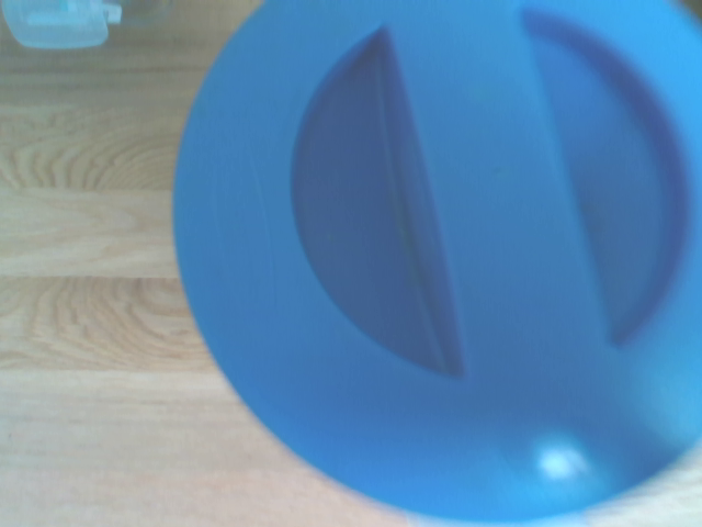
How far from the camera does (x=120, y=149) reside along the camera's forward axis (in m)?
0.39

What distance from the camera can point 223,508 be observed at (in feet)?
1.16

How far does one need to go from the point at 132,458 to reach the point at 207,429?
0.136ft

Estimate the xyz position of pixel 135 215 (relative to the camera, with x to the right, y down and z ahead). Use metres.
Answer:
(-0.123, -0.028, 0.380)

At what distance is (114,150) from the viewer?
38.7 cm

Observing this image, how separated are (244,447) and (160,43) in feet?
0.79

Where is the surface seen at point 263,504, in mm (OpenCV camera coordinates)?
(-46, 127, 356)

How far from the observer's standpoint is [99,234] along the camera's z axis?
377mm

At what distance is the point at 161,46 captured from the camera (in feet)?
1.31

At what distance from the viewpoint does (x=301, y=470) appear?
14.14 inches

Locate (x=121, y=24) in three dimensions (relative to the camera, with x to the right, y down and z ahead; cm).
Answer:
(-13.7, -14.4, 40.1)

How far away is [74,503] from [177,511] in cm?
5.3

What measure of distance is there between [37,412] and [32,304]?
0.191 ft

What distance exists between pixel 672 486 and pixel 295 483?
8.21 inches

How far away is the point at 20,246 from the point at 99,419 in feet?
0.35

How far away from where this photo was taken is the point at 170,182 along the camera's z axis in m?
0.39

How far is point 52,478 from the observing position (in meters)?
0.35

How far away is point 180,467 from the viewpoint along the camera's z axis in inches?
14.04
